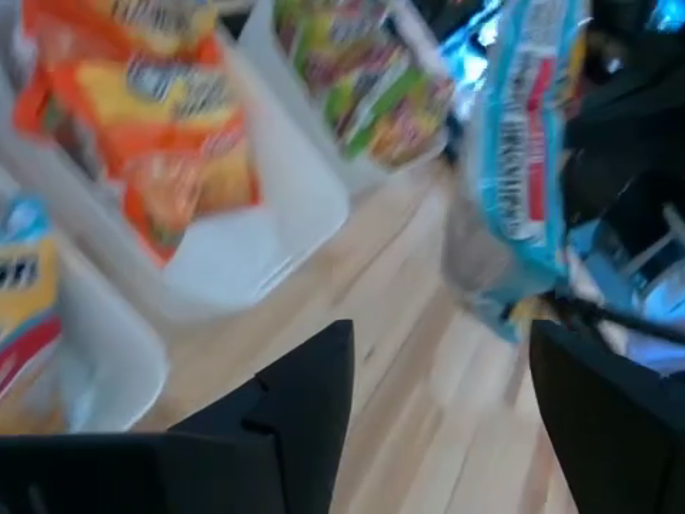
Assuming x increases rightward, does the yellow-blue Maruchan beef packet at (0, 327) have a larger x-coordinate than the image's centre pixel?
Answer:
no
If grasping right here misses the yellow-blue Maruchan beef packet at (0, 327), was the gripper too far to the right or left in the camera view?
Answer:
right
